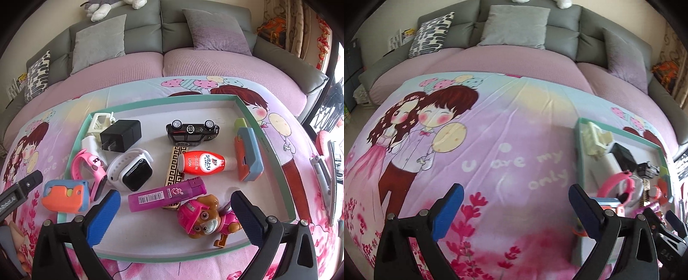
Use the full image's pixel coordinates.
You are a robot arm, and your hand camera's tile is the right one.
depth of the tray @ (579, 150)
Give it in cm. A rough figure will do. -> 18 cm
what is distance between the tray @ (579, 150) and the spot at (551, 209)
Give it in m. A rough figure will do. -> 0.09 m
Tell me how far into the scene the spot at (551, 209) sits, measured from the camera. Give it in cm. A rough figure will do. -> 15 cm
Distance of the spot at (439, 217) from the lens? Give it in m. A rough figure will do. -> 0.07 m
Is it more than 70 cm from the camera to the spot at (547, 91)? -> no
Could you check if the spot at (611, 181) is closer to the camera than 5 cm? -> no
